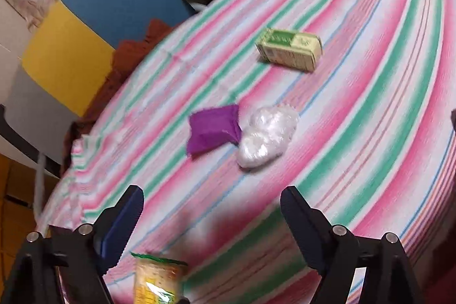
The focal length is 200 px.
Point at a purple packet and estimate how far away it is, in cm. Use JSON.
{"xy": [214, 127], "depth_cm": 19.4}
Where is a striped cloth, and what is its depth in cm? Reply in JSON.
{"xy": [370, 155], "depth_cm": 12.7}
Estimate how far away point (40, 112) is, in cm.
76.4
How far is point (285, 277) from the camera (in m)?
0.12
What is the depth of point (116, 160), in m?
0.31
